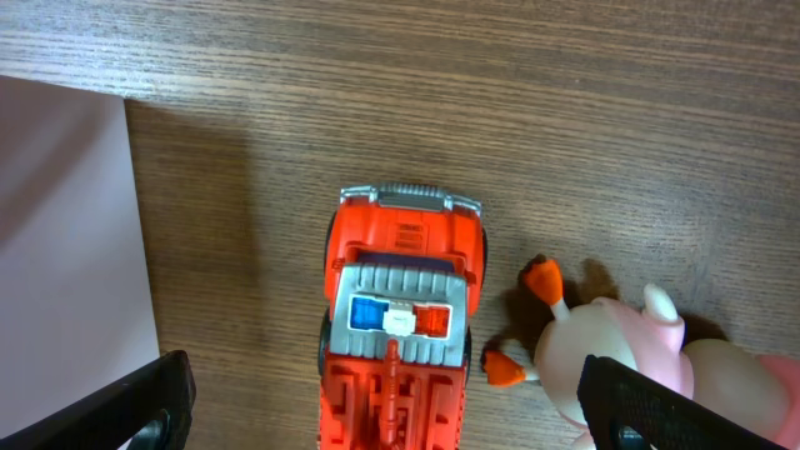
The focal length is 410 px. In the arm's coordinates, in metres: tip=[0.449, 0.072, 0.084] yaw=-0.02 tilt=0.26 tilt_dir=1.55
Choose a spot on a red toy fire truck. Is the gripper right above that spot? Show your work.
Red toy fire truck: pixel (406, 236)
Spot straight below the gripper: (396, 330)
Gap right in the image ≈ 0.004 m
Gap up in the image ≈ 0.023 m
Image right, in the arm's axes = (cos(yaw), sin(yaw)) = (cos(-0.02), sin(-0.02)) = (1.000, -0.020)
Image up, in the arm's axes = (-sin(yaw), cos(yaw)) = (0.020, 1.000)
Move = gap right × image right + gap up × image up = 0.004 × (1.000, -0.020) + 0.023 × (0.020, 1.000) = (0.004, 0.023) m
New position = tip + move = (0.449, 0.072) + (0.004, 0.023) = (0.453, 0.095) m
Distance to move = √(0.004² + 0.023²) = 0.023 m
Lined up (within 0.02 m)? 0.023 ≥ 0.02, so no
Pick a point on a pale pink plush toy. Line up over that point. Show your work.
Pale pink plush toy: pixel (745, 386)
Spot straight below the gripper: (396, 330)
Gap right in the image ≈ 0.132 m
Gap up in the image ≈ -0.034 m
Image right, in the arm's axes = (cos(yaw), sin(yaw)) = (cos(-0.02), sin(-0.02)) = (1.000, -0.020)
Image up, in the arm's axes = (-sin(yaw), cos(yaw)) = (0.020, 1.000)
Move = gap right × image right + gap up × image up = 0.132 × (1.000, -0.020) + (-0.034) × (0.020, 1.000) = (0.131, -0.037) m
New position = tip + move = (0.449, 0.072) + (0.131, -0.037) = (0.580, 0.035) m
Distance to move = √(0.131² + (-0.037)²) = 0.136 m
Already lined up (within 0.02 m)? 0.136 ≥ 0.02, so no
